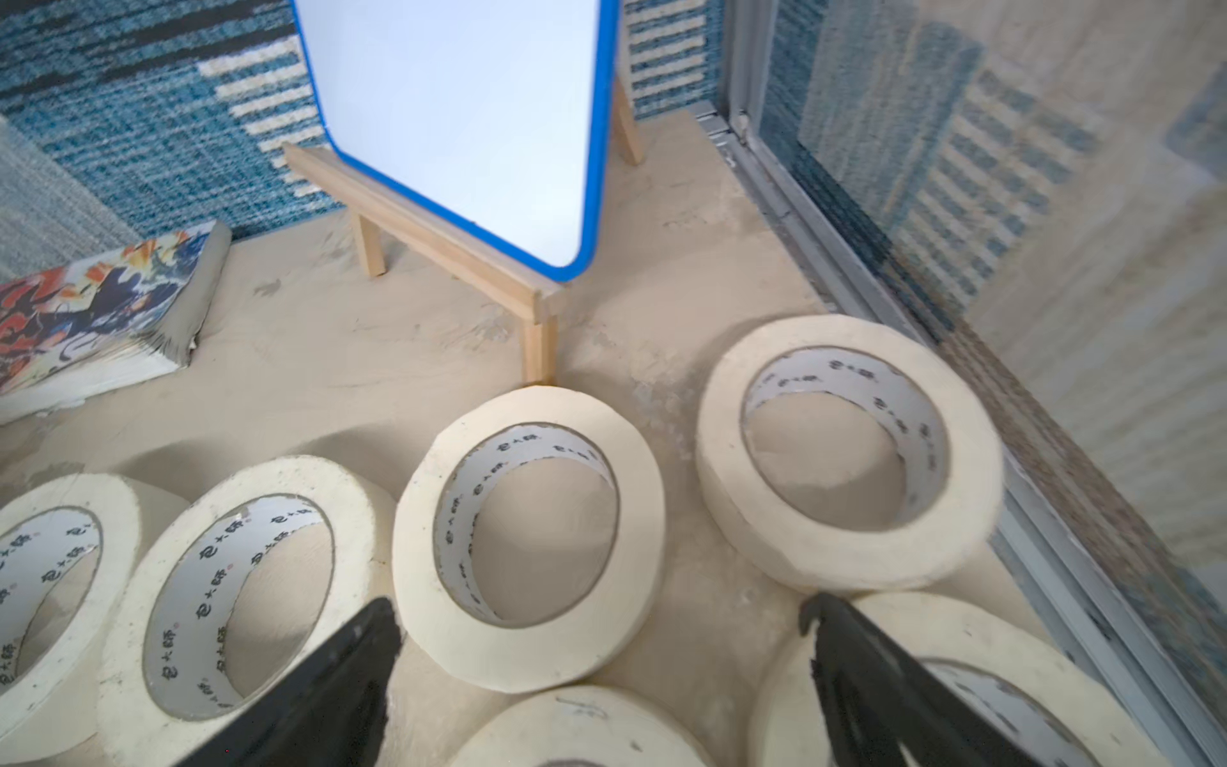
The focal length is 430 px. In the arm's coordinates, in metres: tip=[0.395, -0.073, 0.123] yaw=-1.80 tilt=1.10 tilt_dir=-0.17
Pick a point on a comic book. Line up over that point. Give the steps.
Comic book: at (100, 321)
Where the gripper would land: (640, 669)
Offset right in the image ≈ -0.387 m
Offset up in the image ≈ 0.201 m
Image right, in the arm's axes = (cos(yaw), sin(yaw)) = (cos(-1.80), sin(-1.80)) = (-0.227, -0.974)
Image up, in the arm's axes = (-sin(yaw), cos(yaw)) = (0.974, -0.227)
Move = offset right * image right + offset up * image up = -0.387 * (-0.227, -0.974) + 0.201 * (0.974, -0.227) = (0.284, 0.331) m
Goal = tip + move = (0.395, -0.073) + (0.284, 0.331) = (0.679, 0.258) m
Distance to move = sqrt(0.284^2 + 0.331^2) = 0.436 m
Already lined up (within 0.02 m)? 0.436 >= 0.02, so no
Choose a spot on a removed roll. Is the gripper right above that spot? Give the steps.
Removed roll: at (168, 698)
Where the gripper would land: (640, 669)
Offset right in the image ≈ -0.184 m
Offset up in the image ≈ -0.011 m
Image right, in the arm's axes = (cos(yaw), sin(yaw)) = (cos(-1.80), sin(-1.80)) = (-0.227, -0.974)
Image up, in the arm's axes = (-sin(yaw), cos(yaw)) = (0.974, -0.227)
Move = offset right * image right + offset up * image up = -0.184 * (-0.227, -0.974) + (-0.011) * (0.974, -0.227) = (0.031, 0.182) m
Goal = tip + move = (0.395, -0.073) + (0.031, 0.182) = (0.426, 0.109) m
Distance to move = sqrt(0.031^2 + 0.182^2) = 0.185 m
Lined up (within 0.02 m)? 0.185 >= 0.02, so no
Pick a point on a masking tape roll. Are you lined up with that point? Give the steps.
Masking tape roll: at (543, 422)
Where the gripper would land: (640, 669)
Offset right in the image ≈ -0.039 m
Offset up in the image ≈ 0.089 m
Image right, in the arm's axes = (cos(yaw), sin(yaw)) = (cos(-1.80), sin(-1.80)) = (-0.227, -0.974)
Image up, in the arm's axes = (-sin(yaw), cos(yaw)) = (0.974, -0.227)
Move = offset right * image right + offset up * image up = -0.039 * (-0.227, -0.974) + 0.089 * (0.974, -0.227) = (0.096, 0.018) m
Goal = tip + move = (0.395, -0.073) + (0.096, 0.018) = (0.491, -0.055) m
Distance to move = sqrt(0.096^2 + 0.018^2) = 0.098 m
Lined up (within 0.02 m)? 0.098 >= 0.02, so no
